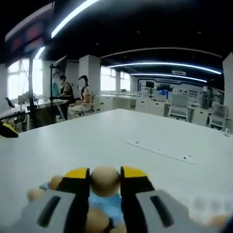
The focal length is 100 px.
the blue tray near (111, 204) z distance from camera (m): 0.13
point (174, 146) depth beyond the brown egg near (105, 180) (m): 0.27
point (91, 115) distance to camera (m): 0.79
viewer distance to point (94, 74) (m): 4.11
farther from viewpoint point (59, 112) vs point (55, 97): point (59, 112)
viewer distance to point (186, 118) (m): 1.91
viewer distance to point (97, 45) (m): 3.18
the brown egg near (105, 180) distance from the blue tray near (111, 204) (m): 0.09
